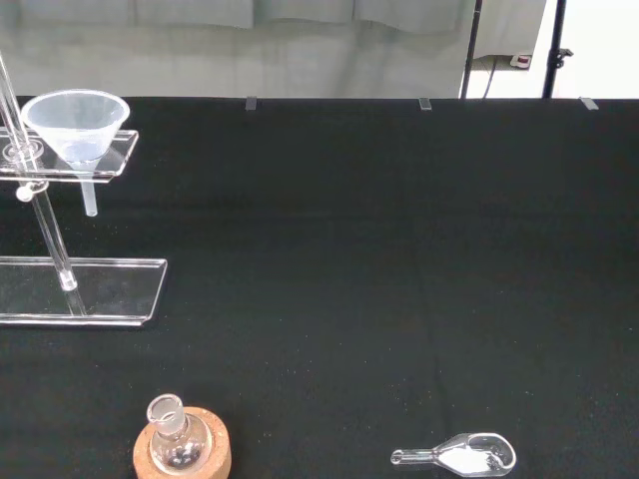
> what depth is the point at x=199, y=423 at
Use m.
That's 0.513 m.
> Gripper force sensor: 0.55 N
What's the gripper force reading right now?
0.55 N
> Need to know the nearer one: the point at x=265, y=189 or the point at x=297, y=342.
The point at x=297, y=342, by the look of it.
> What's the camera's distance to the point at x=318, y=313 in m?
I'd say 0.672 m.
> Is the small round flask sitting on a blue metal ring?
No, it's on a tan, cork-like ring.
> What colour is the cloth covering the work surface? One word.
Black
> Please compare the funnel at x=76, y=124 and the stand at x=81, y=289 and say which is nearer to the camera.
It looks like the funnel is nearer.
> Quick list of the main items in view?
Funnel on a clear stand, round flask on a ring, glass scoop-like piece, curtain.
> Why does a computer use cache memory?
It keeps frequently used data close to the processor so it can be accessed faster than from main memory.
